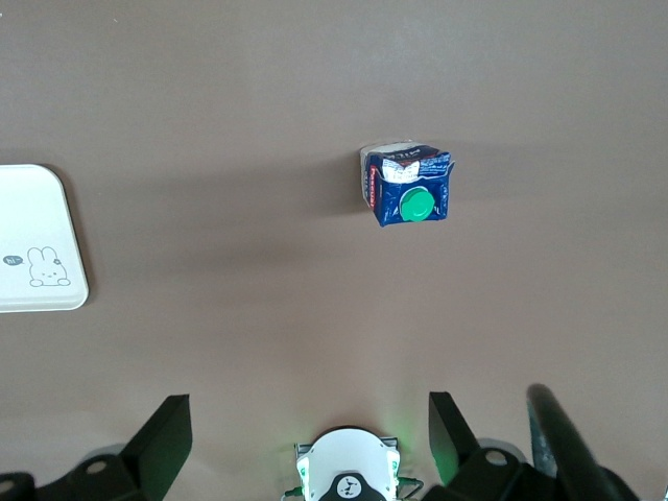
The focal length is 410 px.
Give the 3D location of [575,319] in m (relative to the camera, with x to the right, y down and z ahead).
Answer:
(0.393, 0.111, 0.659)

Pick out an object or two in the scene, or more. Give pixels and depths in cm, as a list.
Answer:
- milk (409, 188): 37.8 cm

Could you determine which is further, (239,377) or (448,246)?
(239,377)

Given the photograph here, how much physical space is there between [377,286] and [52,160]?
49.4cm

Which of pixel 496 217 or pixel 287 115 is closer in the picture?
pixel 287 115

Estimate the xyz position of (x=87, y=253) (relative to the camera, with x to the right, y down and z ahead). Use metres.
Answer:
(-0.372, 0.001, 0.597)

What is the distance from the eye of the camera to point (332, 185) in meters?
0.573

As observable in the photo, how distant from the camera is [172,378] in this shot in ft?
2.223

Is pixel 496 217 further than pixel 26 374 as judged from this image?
No

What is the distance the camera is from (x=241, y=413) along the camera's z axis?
707 millimetres

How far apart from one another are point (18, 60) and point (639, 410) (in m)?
1.113

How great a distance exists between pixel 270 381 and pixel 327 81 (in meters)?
0.480

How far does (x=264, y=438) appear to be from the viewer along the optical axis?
726 mm

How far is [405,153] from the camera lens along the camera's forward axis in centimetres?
43.3

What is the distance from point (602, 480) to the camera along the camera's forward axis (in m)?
0.092

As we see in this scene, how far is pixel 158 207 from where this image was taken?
0.577 meters

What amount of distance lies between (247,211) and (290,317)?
0.183 m

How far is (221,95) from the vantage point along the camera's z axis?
1.735ft
